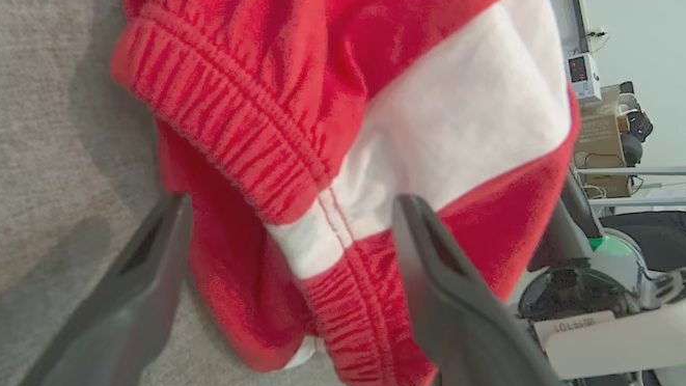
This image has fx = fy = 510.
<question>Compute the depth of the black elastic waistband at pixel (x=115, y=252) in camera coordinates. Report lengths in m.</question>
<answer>Black elastic waistband not found</answer>
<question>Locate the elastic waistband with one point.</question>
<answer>(x=245, y=136)</answer>
